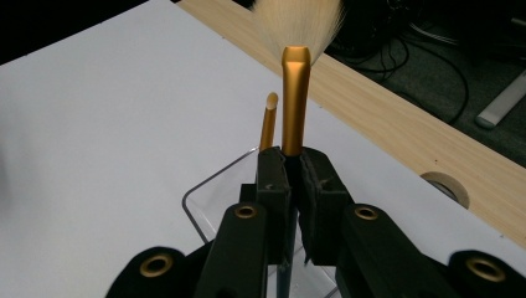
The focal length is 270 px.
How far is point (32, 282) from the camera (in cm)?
22.9
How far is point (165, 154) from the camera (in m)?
0.293
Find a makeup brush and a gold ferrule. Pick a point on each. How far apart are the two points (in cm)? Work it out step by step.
Makeup brush: pixel (298, 24), depth ≈ 8.5 cm
Gold ferrule: pixel (294, 58), depth ≈ 8.5 cm
Difference across the image ≈ 1.1 cm
Depth difference = 8.5 - 8.5 = 0.0 cm
Straight-line distance = sqrt(difference across the image^2 + depth difference^2) = sqrt(1.1^2 + 0.0^2) = 1.1 cm
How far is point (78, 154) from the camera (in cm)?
30.6
